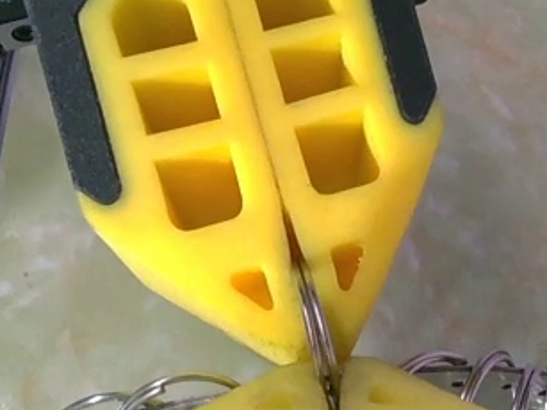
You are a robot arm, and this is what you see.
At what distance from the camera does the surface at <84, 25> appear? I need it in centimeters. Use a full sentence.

The surface at <84, 25> has a depth from the camera of 9.3 cm.

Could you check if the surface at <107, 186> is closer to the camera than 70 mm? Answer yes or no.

No.

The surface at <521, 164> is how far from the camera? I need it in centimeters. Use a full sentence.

Measured from the camera, the surface at <521, 164> is 36.6 cm away.

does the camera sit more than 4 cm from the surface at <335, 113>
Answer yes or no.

Yes.

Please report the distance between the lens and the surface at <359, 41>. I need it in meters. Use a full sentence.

The surface at <359, 41> is at a depth of 0.094 m.

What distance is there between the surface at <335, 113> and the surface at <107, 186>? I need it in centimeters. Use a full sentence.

The estimated distance from the surface at <107, 186> to the surface at <335, 113> is 3.2 cm.

